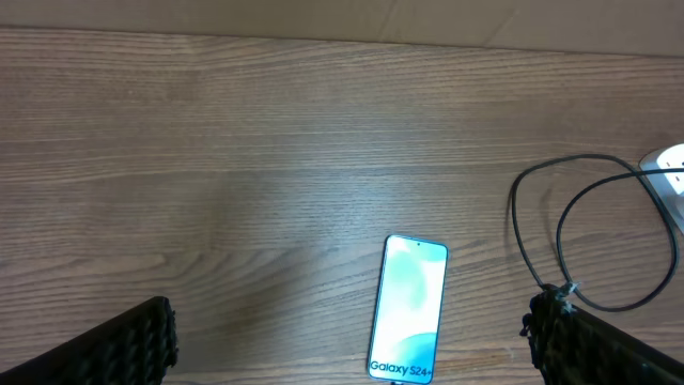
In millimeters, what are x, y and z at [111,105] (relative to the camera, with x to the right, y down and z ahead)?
(-256, -97, 381)

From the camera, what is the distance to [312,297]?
38.5 centimetres

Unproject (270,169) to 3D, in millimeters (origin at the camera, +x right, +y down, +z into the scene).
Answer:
(-82, -27, 398)

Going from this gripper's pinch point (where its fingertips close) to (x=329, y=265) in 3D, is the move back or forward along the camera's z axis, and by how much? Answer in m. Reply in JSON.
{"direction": "forward", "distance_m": 0.298}

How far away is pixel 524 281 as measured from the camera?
0.427 m

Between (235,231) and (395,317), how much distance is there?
202 millimetres

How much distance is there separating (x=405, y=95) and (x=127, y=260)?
36.9 centimetres

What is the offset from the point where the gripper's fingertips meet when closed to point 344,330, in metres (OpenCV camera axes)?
(0.003, 0.119, 0.290)

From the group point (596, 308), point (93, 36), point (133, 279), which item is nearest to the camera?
point (133, 279)

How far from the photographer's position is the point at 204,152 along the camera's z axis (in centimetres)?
39.0

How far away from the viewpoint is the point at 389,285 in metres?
0.393

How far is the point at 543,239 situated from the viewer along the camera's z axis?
439mm

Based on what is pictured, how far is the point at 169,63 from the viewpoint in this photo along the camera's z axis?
398mm

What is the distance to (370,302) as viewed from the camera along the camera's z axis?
39.4cm

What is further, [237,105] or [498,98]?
[498,98]

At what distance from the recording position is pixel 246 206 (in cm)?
38.8

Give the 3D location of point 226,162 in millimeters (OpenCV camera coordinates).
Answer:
(-132, -35, 392)

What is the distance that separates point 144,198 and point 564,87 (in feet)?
1.814

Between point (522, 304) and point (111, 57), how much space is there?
0.562 m

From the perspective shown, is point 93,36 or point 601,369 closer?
point 601,369

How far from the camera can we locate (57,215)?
0.357 m

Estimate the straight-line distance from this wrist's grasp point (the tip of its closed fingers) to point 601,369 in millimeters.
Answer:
61

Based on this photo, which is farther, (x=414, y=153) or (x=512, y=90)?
(x=512, y=90)

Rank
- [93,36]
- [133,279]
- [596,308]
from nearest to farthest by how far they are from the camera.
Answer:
1. [133,279]
2. [93,36]
3. [596,308]

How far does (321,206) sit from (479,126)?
0.230 meters

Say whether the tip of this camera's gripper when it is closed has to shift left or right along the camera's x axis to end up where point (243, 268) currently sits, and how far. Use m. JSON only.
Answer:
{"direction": "left", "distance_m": 0.108}

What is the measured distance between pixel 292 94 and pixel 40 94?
27.1 cm
